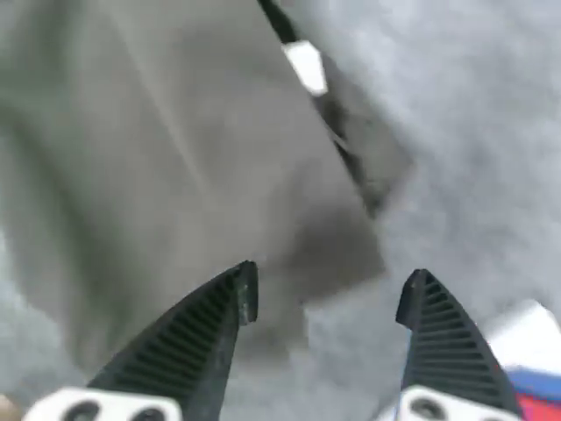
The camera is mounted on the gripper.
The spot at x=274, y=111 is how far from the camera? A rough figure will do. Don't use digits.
One hundred eighty-two millimetres
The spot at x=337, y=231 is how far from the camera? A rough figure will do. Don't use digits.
Two hundred four millimetres
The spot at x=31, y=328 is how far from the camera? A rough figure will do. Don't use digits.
Two hundred millimetres
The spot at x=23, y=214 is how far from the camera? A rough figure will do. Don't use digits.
One hundred eighty-two millimetres
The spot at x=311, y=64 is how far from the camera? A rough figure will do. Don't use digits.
One hundred seventy-eight millimetres
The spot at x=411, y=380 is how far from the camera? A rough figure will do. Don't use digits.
Eighty-three millimetres
